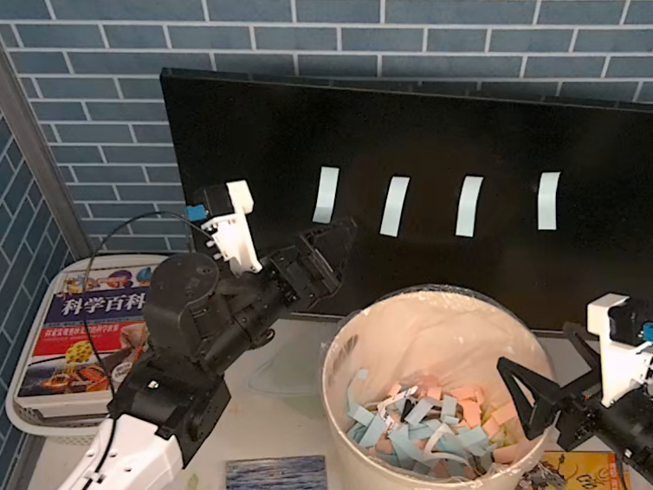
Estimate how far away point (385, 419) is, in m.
0.865
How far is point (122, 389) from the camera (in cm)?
54.4
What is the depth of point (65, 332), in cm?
98.1
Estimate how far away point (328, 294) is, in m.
0.598
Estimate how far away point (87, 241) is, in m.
1.199
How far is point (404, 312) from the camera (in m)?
0.797
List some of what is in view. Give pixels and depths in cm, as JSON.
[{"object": "pile of discarded sticky notes", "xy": [426, 428], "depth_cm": 85.7}]
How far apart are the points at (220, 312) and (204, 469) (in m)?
0.472
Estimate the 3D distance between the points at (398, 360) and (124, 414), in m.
0.416
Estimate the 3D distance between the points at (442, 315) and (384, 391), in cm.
15.4
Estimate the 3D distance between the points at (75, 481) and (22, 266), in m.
0.701
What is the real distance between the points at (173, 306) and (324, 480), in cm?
50.5
